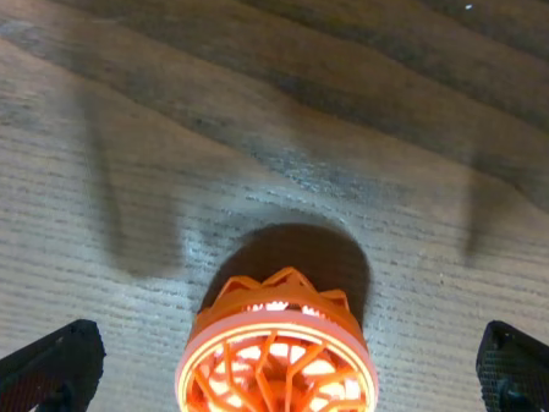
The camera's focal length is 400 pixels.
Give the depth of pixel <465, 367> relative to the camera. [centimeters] 12.4cm
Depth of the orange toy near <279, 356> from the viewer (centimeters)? 9.4cm
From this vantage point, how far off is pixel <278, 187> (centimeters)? 10.2cm
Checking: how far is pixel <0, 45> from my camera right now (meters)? 0.091m
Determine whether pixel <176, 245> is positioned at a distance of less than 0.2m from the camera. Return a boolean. true
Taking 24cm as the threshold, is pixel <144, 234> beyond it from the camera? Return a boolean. false
